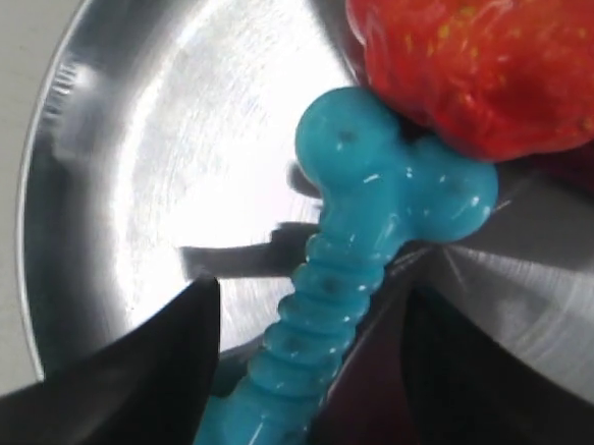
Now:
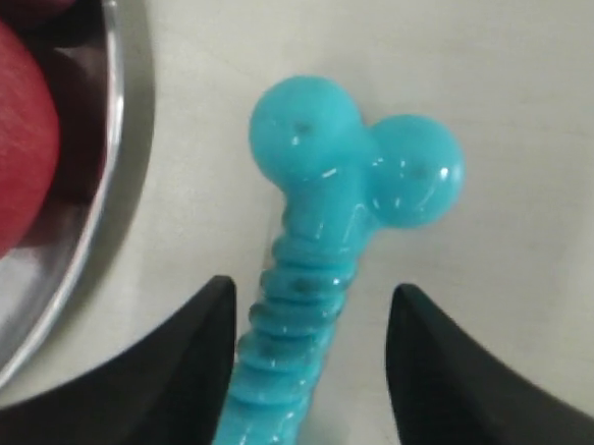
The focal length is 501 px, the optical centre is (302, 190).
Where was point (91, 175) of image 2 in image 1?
out of view
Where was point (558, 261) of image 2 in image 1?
out of view
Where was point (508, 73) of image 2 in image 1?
out of view
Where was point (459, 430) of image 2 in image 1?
on the gripper
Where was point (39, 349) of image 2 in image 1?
out of view
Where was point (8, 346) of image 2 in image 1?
out of view
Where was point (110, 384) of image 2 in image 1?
on the gripper
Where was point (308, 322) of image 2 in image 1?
moved
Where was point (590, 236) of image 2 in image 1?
out of view
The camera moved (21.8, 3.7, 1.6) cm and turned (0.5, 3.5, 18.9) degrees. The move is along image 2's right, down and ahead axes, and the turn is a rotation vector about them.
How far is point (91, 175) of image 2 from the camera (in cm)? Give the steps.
In image 1: out of view, so can't triangulate
Depth ≈ 14.9 cm
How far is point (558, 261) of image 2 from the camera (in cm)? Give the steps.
In image 1: out of view, so can't triangulate
Depth ≈ 16.4 cm
